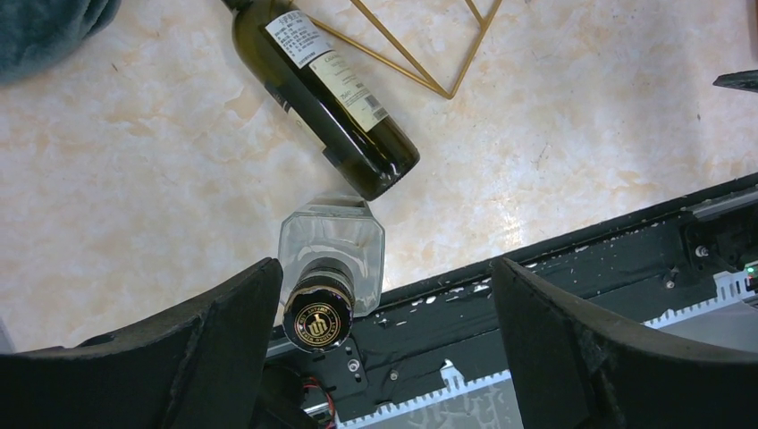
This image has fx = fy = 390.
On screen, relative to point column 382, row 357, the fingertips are higher.
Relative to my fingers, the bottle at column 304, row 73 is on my left.
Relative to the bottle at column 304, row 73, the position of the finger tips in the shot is lower.
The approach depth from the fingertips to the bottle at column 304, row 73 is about 9.1 in.
